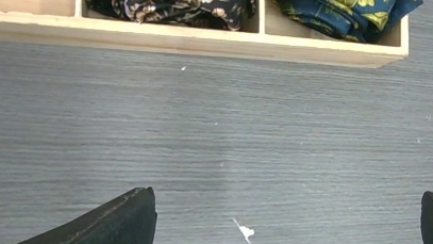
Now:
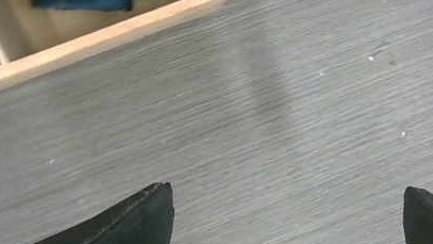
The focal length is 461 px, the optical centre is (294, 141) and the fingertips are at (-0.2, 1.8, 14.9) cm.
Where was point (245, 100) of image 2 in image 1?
[365, 138]
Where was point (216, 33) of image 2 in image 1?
[363, 83]
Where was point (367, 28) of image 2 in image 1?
out of view
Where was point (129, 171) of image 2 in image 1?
[267, 155]
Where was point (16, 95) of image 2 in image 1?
[216, 64]
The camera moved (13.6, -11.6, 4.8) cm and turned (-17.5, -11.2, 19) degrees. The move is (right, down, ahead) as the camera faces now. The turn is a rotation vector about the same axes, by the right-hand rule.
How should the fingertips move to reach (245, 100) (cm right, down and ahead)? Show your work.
Same point in image 1: (365, 138)
Lens distortion: small
Without the rotation = (365, 138) rotated by (17.5, 11.2, -19) degrees = (437, -52)
Shift in x = 437 − 245 = 192 px
Pixels from centre = 437 − 294 = 143 px
Depth = (focal length × move right − pixels from centre × move ahead) ÷ shift = (461 × 13.6 − 143 × 4.8) ÷ 192 = (6269.6 − 686.4) ÷ 192 = 5583.2 ÷ 192 = 29.1 cm
Right of the camera = (x − centre x) × depth ÷ focal length = (245 − 294) × 29.1 ÷ 461 = -3.1 cm
Down from the camera = (y − centre y) × depth ÷ focal length = (100 − 141) × 29.1 ÷ 461 = -2.6 cm
From the fingertips = (right, down, depth) − fingertips = (-3.1, -2.6, 29.1) − (-0.2, 1.8, 14.9) = (-2.9, -4.4, 14.2) cm
If I closed now, would that point be between the fingertips? no
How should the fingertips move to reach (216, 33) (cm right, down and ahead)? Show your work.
Same point in image 1: (363, 83)
Lens distortion: small
Without the rotation = (363, 83) rotated by (17.5, 11.2, -19) degrees = (418, -115)
Shift in x = 418 − 216 = 202 px
Pixels from centre = 418 − 294 = 124 px
Depth = (focal length × move right − pixels from centre × move ahead) ÷ shift = (461 × 13.6 − 124 × 4.8) ÷ 202 = (6269.6 − 595.2) ÷ 202 = 5674.4 ÷ 202 = 28.1 cm
Right of the camera = (x − centre x) × depth ÷ focal length = (216 − 294) × 28.1 ÷ 461 = -4.8 cm
Down from the camera = (y − centre y) × depth ÷ focal length = (33 − 141) × 28.1 ÷ 461 = -6.6 cm
From the fingertips = (right, down, depth) − fingertips = (-4.8, -6.6, 28.1) − (-0.2, 1.8, 14.9) = (-4.6, -8.4, 13.2) cm
If I closed now, would that point be between the fingertips? no
